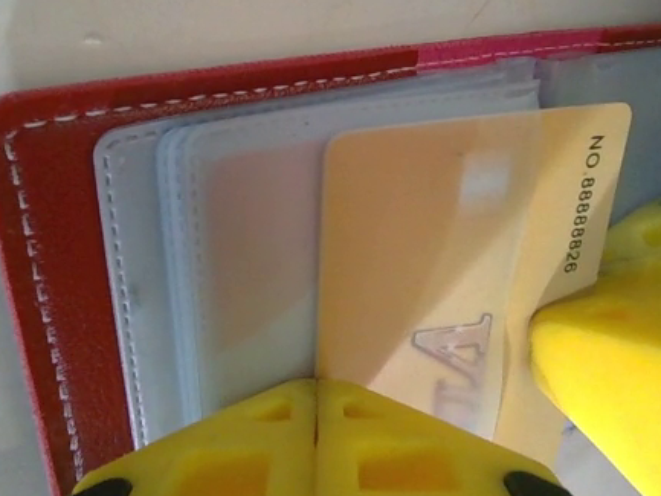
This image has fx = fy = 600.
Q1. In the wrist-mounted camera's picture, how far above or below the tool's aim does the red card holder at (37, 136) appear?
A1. up by 0.049 m

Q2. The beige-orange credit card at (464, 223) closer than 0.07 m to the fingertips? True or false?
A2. true

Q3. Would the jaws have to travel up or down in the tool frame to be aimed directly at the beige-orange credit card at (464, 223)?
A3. up

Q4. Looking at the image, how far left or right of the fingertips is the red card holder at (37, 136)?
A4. left by 0.030 m

